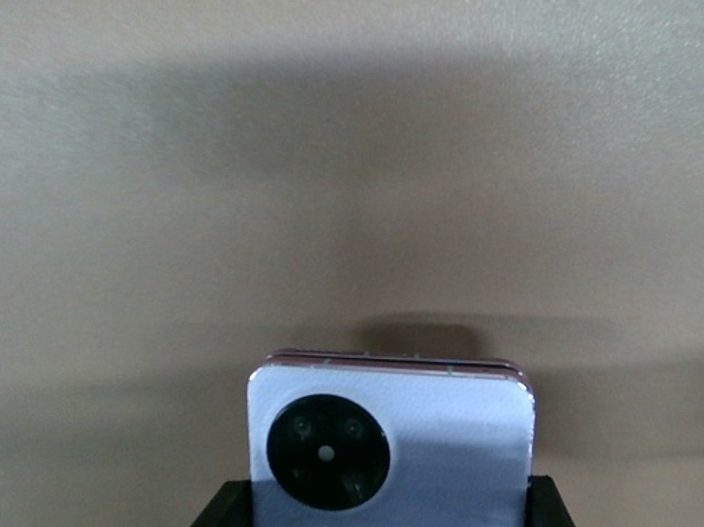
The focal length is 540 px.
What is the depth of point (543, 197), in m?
0.157
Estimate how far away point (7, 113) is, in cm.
15.7
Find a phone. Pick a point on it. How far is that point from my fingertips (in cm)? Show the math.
Where the fingertips would meet: at (388, 494), depth: about 16.4 cm
Phone: at (390, 462), depth: about 13.7 cm
Ahead = object depth - fingertip depth = 13.7 - 16.4 = -2.7 cm
Right of the fingertips: about 0.2 cm
Down from the fingertips: about -1.8 cm
Straight-line distance = sqrt(ahead^2 + right^2 + down^2) = sqrt((-2.7)^2 + 0.2^2 + (-1.8)^2) = 3.3 cm
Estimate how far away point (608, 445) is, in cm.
18.5
